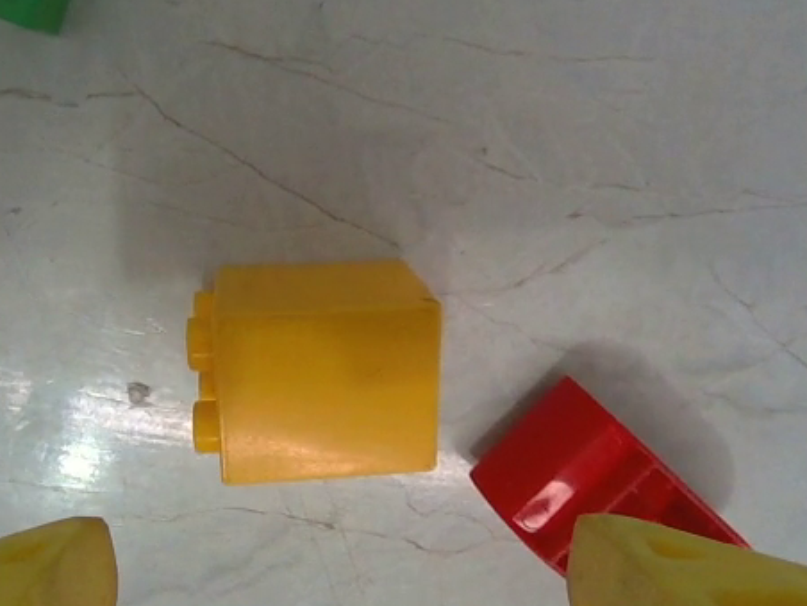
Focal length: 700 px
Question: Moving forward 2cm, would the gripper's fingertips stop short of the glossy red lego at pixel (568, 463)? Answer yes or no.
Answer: yes

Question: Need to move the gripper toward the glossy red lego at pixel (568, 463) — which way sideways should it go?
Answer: right

